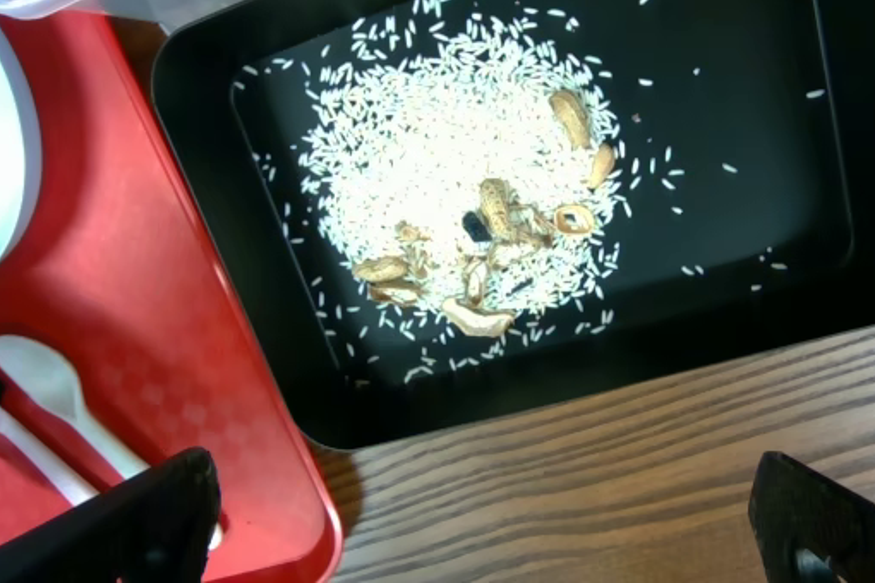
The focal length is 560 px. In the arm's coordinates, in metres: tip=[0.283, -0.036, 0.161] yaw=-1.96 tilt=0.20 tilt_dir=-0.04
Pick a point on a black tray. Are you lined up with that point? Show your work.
Black tray: pixel (788, 31)
Going straight down, the gripper lands at: (510, 262)
Error right in the image ≈ 0.110 m
Error up in the image ≈ 0.098 m
Image right, in the arm's axes = (cos(yaw), sin(yaw)) = (cos(-1.96), sin(-1.96)) = (-0.379, -0.925)
Image up, in the arm's axes = (-sin(yaw), cos(yaw)) = (0.925, -0.379)
Move = error right · image right + error up · image up = 0.110 · (-0.379, -0.925) + 0.098 · (0.925, -0.379) = (0.049, -0.139) m
Goal = tip + move = (0.283, -0.036) + (0.049, -0.139) = (0.332, -0.175) m
Distance to move = √(0.049² + (-0.139)²) = 0.147 m
Lined up (within 0.02 m)? 0.147 ≥ 0.02, so no
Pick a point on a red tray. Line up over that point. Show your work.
Red tray: pixel (108, 288)
Going straight down, the gripper lands at: (510, 262)
Error right in the image ≈ -0.205 m
Error up in the image ≈ -0.019 m
Image right, in the arm's axes = (cos(yaw), sin(yaw)) = (cos(-1.96), sin(-1.96)) = (-0.379, -0.925)
Image up, in the arm's axes = (-sin(yaw), cos(yaw)) = (0.925, -0.379)
Move = error right · image right + error up · image up = -0.205 · (-0.379, -0.925) + (-0.019) · (0.925, -0.379) = (0.060, 0.197) m
Goal = tip + move = (0.283, -0.036) + (0.060, 0.197) = (0.343, 0.161) m
Distance to move = √(0.060² + 0.197²) = 0.206 m
Lined up before the move (within 0.02 m)? 0.206 ≥ 0.02, so no
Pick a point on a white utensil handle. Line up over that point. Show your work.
White utensil handle: pixel (71, 486)
Going straight down, the gripper lands at: (510, 262)
Error right in the image ≈ -0.245 m
Error up in the image ≈ -0.134 m
Image right, in the arm's axes = (cos(yaw), sin(yaw)) = (cos(-1.96), sin(-1.96)) = (-0.379, -0.925)
Image up, in the arm's axes = (-sin(yaw), cos(yaw)) = (0.925, -0.379)
Move = error right · image right + error up · image up = -0.245 · (-0.379, -0.925) + (-0.134) · (0.925, -0.379) = (-0.031, 0.277) m
Goal = tip + move = (0.283, -0.036) + (-0.031, 0.277) = (0.252, 0.241) m
Distance to move = √((-0.031)² + 0.277²) = 0.279 m
Lined up before the move (within 0.02 m)? 0.279 ≥ 0.02, so no
